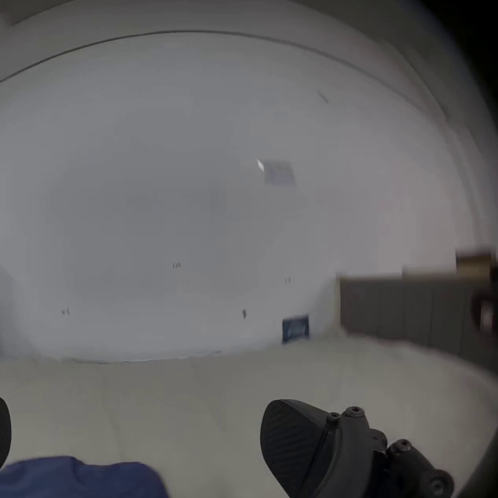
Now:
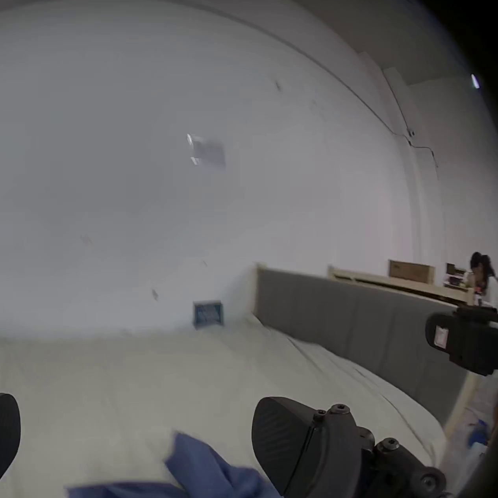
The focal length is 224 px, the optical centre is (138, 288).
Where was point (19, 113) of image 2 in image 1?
[93, 150]
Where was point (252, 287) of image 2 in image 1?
[336, 298]
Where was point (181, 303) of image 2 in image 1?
[268, 320]
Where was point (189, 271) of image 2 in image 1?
[274, 288]
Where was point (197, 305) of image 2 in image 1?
[285, 322]
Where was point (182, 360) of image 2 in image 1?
[278, 372]
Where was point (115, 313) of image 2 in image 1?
[206, 334]
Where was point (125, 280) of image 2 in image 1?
[215, 300]
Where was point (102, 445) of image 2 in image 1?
[216, 451]
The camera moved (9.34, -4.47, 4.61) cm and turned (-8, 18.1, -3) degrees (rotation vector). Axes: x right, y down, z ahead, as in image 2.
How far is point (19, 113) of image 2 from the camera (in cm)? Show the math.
Match in image 1: (93, 150)
Lens distortion: too large to triangulate
Estimated depth ~ 86.6 cm
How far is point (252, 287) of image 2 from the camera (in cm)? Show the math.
Match in image 1: (336, 298)
Lens distortion: too large to triangulate
Estimated depth ~ 120.1 cm
